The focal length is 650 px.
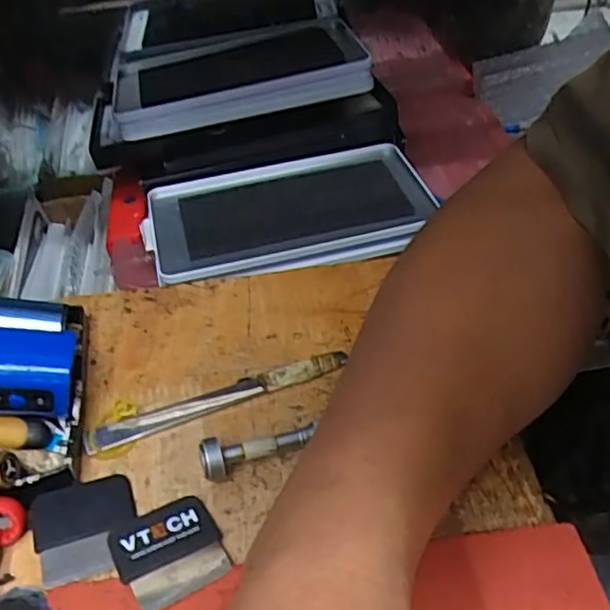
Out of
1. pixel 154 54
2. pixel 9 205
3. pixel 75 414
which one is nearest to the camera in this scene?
pixel 75 414

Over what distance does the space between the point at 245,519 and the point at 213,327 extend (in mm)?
111

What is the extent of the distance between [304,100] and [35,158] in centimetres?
31.9

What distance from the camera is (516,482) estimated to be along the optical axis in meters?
0.274

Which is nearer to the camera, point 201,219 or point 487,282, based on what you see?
point 487,282

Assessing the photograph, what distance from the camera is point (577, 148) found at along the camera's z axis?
0.293 metres

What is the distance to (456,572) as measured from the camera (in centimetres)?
24.1

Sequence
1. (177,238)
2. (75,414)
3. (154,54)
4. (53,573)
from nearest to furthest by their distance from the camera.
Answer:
1. (53,573)
2. (75,414)
3. (177,238)
4. (154,54)

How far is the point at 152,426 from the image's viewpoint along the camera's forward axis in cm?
30.1

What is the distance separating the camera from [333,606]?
6.42 inches

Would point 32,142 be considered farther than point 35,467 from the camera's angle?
Yes

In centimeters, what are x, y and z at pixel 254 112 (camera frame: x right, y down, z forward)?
(-3.4, -12.8, 43.6)

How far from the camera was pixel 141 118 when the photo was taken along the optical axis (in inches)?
16.30

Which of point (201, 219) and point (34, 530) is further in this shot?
point (201, 219)

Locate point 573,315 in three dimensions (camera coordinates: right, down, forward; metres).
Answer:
(0.114, 0.005, 0.278)

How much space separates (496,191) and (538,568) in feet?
0.536

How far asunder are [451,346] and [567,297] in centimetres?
7.0

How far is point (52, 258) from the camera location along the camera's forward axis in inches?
20.66

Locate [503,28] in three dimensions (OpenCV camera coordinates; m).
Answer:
(0.205, -0.285, 0.674)

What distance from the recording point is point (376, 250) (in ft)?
1.355

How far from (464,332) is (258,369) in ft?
0.383

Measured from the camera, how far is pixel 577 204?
29.8cm

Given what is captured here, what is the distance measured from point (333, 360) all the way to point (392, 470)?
13.0cm
